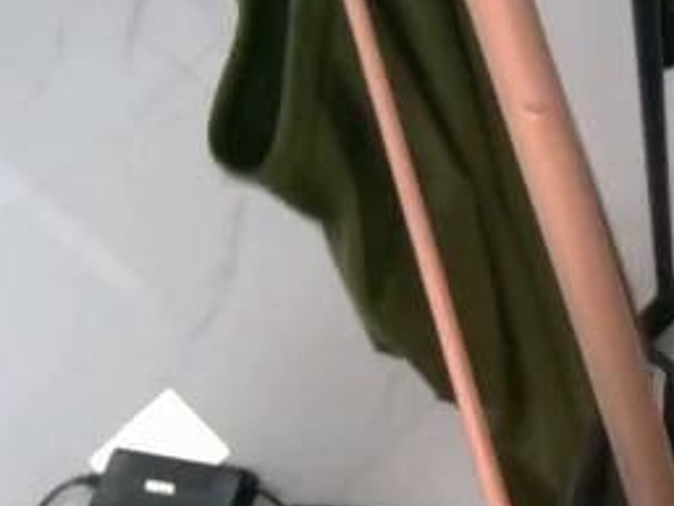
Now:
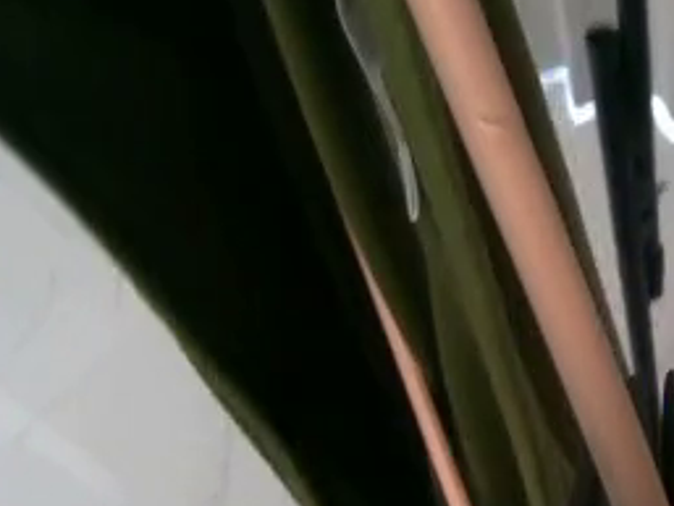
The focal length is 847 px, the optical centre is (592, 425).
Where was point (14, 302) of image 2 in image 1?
[21, 62]
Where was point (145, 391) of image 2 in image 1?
[155, 162]
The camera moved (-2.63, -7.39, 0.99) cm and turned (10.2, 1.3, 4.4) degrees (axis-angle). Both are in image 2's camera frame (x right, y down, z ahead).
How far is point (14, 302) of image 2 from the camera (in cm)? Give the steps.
Match in image 1: (21, 62)
Lens distortion: too large to triangulate
Depth ≈ 156.1 cm
